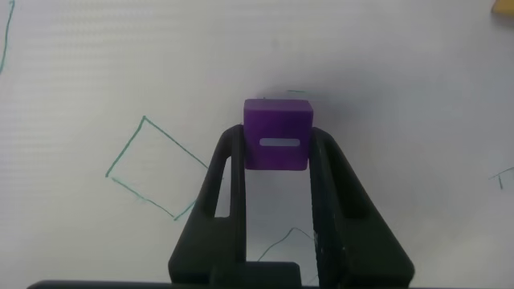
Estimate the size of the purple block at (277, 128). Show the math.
Actual size ~ 3.2 cm
Opposite edges: (277, 169), (278, 99)
Size in the image = sqrt((278 - 277)**2 + (169 - 99)**2) = 70 px
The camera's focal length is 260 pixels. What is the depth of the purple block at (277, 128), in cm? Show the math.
Depth = focal length * actual size / size in the image = 260 * 3.2 / 70 = 11.9 cm
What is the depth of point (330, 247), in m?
0.078
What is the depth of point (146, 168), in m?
0.143
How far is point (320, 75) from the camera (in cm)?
12.2
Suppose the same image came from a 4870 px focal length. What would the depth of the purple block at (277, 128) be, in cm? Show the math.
Depth = focal length * actual size / size in the image = 4870 * 3.2 / 70 = 222.6 cm
